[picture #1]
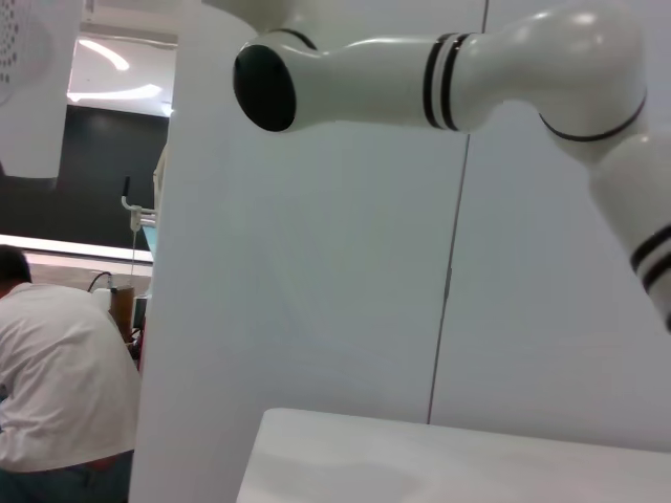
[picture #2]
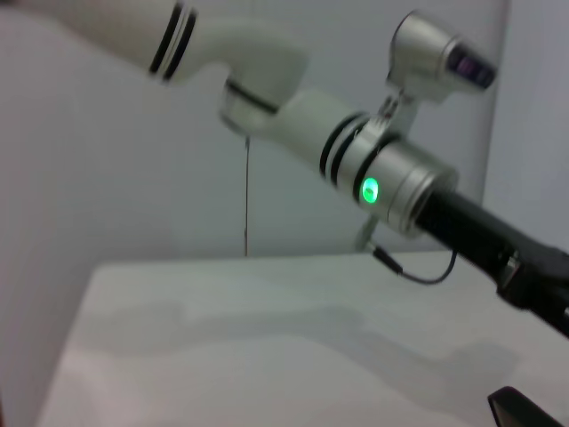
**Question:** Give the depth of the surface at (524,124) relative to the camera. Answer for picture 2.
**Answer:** Around 0.751m.

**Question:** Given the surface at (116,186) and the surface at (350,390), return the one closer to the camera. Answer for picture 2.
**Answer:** The surface at (350,390) is nearer the lens.

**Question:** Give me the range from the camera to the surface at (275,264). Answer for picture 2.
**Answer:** It's about 0.681m away.

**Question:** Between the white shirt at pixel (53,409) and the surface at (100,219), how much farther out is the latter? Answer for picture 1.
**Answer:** About 2.761m further away.

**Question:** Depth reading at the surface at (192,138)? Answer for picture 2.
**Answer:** Roughly 0.747m from the viewpoint.

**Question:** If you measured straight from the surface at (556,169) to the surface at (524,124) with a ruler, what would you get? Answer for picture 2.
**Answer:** 0.093m

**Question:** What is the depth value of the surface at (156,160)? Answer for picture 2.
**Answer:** About 0.747m from the camera.

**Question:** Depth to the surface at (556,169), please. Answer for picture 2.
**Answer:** I'd say 0.689m.

